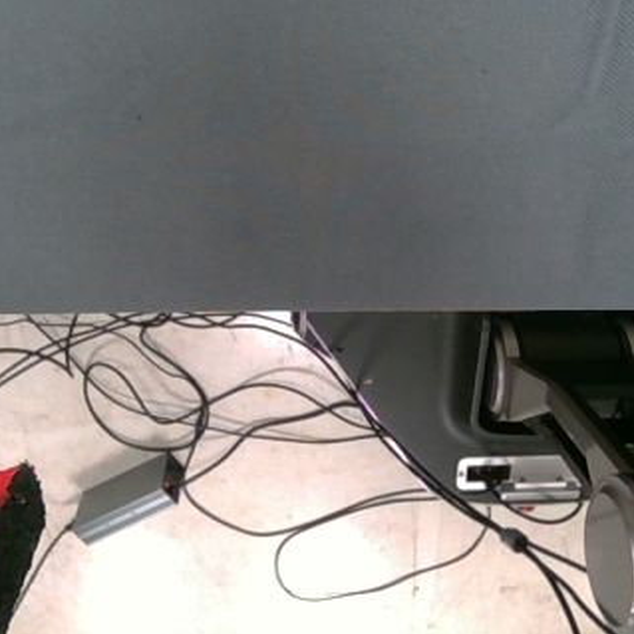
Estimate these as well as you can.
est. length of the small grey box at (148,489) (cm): 23.9
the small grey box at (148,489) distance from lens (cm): 144.8
